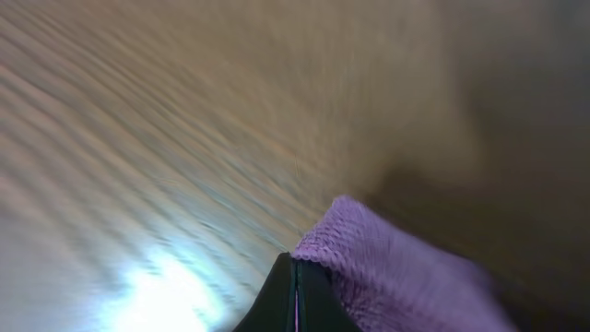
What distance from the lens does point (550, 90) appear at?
14.4 centimetres

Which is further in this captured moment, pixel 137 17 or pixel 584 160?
pixel 137 17

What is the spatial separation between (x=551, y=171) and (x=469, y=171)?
0.037 m

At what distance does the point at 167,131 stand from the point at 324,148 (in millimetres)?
83

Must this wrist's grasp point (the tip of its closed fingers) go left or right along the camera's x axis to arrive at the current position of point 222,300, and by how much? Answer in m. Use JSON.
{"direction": "left", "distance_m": 0.034}

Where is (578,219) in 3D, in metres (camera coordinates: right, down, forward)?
(0.131, 0.025, 0.136)

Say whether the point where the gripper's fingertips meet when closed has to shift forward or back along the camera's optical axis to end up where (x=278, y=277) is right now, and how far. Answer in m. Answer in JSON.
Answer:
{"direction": "back", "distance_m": 0.019}

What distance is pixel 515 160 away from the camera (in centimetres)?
14.1

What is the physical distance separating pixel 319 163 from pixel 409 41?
0.078m

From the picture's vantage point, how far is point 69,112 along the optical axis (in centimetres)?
16.4

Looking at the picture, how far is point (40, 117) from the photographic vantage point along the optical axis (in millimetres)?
165

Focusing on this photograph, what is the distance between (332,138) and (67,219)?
14.5 cm

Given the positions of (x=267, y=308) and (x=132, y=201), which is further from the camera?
(x=132, y=201)

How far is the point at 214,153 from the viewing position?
0.154m

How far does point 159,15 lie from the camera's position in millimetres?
167

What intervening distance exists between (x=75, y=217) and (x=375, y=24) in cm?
18.7

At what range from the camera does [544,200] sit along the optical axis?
138mm

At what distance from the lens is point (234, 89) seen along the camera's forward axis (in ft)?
0.517

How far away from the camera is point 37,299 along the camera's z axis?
5.97 inches

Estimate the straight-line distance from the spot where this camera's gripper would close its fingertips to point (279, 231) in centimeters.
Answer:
5.2

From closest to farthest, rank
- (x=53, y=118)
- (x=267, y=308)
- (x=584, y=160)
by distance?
(x=267, y=308) < (x=584, y=160) < (x=53, y=118)

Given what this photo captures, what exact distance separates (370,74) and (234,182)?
0.088m

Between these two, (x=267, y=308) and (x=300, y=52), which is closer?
(x=267, y=308)

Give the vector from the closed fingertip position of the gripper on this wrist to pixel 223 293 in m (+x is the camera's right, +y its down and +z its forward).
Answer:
(-0.033, 0.028, 0.050)

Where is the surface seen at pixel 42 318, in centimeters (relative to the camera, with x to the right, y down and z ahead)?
(-12.6, 7.8, 15.0)

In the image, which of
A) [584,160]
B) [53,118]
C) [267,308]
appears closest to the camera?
[267,308]

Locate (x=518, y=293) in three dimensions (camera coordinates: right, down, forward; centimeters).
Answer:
(10.3, 5.8, 13.4)
